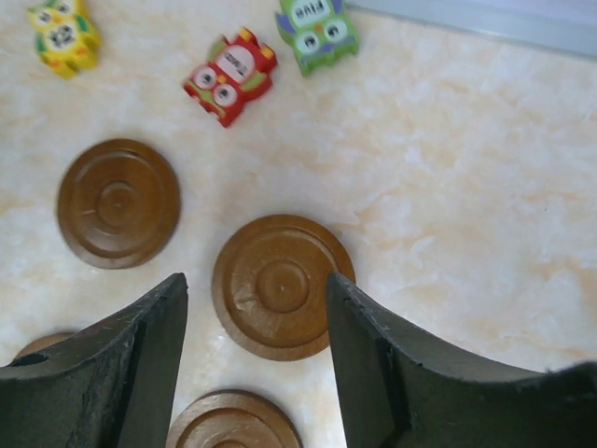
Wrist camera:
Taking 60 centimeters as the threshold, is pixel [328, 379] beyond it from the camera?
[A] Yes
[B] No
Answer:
B
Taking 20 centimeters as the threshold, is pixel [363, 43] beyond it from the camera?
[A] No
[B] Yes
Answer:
B
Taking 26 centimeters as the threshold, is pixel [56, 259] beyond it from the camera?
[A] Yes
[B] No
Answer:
A
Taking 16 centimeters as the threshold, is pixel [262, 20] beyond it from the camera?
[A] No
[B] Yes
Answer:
B
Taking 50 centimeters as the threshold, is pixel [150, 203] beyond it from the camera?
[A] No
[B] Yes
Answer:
A
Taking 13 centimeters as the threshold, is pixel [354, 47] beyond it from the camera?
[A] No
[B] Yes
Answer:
B
